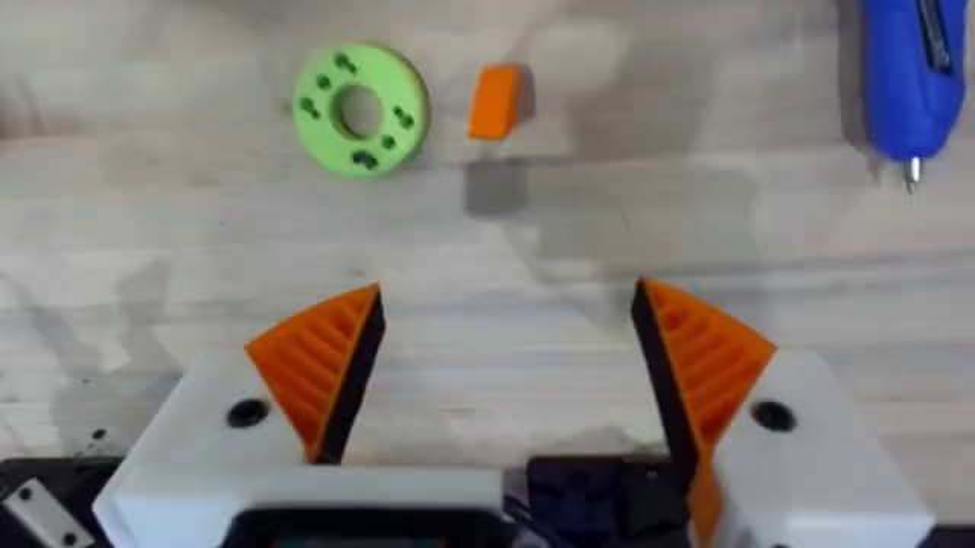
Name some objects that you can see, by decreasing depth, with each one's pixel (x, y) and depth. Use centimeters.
- green ring: [328, 73]; 36.8 cm
- blue screwdriver: [914, 49]; 30.9 cm
- orange block: [495, 98]; 30.8 cm

